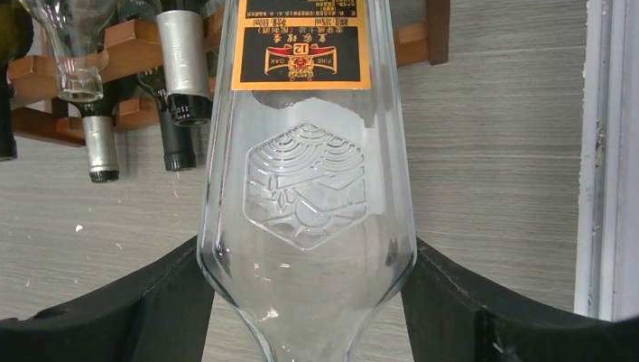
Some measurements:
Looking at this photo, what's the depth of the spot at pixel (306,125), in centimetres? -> about 11.9 centimetres
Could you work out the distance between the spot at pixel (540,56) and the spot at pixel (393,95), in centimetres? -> about 26.1 centimetres
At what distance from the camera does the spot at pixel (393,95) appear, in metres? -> about 0.132 metres
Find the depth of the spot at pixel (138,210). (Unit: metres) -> about 0.432 metres
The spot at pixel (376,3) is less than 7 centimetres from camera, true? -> no
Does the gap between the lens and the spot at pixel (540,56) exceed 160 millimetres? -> yes
